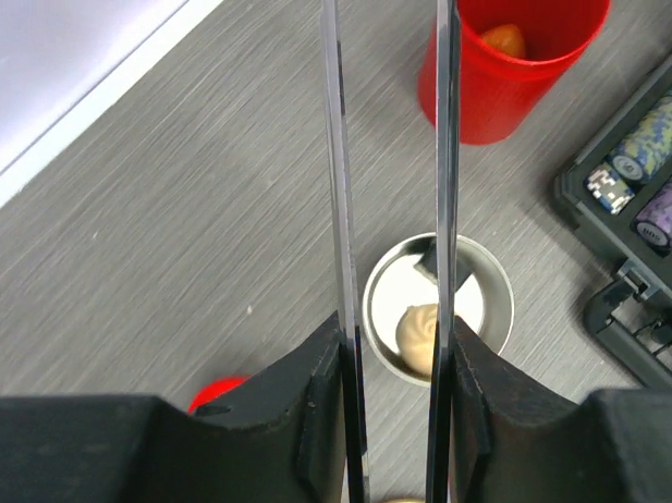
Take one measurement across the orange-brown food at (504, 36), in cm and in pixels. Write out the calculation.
Real size ≈ 3.4 cm
Opposite edges: (490, 29), (525, 47)
Size in pixels = √((525 − 490)² + (47 − 29)²) = 39 px
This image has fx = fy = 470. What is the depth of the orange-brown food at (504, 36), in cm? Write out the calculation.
Depth = focal length × real size / size in pixels = 470 × 3.4 / 39 = 41.0 cm
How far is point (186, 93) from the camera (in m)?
0.41
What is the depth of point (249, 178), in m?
0.41
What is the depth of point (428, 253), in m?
0.39
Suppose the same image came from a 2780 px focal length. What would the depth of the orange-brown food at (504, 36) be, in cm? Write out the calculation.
Depth = focal length × real size / size in pixels = 2780 × 3.4 / 39 = 242.4 cm
